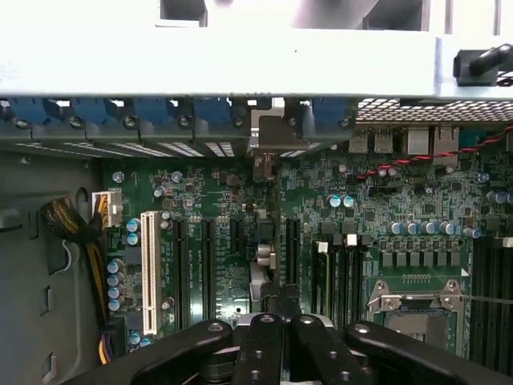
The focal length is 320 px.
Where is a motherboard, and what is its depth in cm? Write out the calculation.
Location: (377, 248)
Endpoints: (107, 245), (472, 252)
Apparent size = √((472 − 107)² + (252 − 245)²) = 365 px
Real size ≈ 27.5 cm
Distance = focal length × real size ÷ apparent size = 320 × 27.5 ÷ 365 = 24.1 cm
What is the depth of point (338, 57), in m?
0.080
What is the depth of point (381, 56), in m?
0.080
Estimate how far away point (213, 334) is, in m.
0.096
